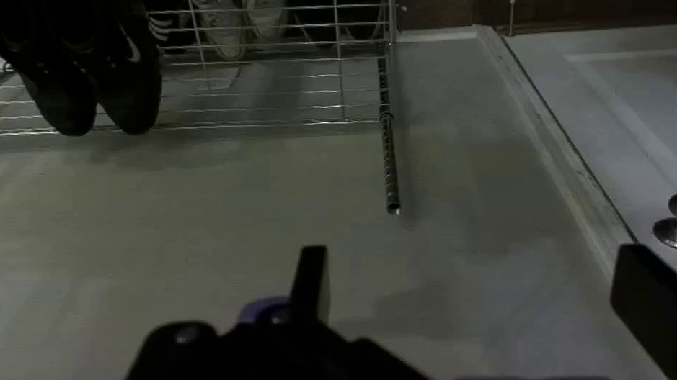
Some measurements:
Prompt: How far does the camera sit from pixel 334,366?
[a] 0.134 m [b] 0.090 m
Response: b

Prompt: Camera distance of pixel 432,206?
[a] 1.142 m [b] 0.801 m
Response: b

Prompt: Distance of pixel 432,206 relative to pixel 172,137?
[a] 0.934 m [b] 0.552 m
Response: b

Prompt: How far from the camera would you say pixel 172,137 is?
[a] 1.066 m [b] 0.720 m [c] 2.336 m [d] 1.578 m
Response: a

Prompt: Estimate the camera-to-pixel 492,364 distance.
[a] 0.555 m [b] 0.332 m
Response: a

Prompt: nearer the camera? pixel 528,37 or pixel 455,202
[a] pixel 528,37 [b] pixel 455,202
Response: b

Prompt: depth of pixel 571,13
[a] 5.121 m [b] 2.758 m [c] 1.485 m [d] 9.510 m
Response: c

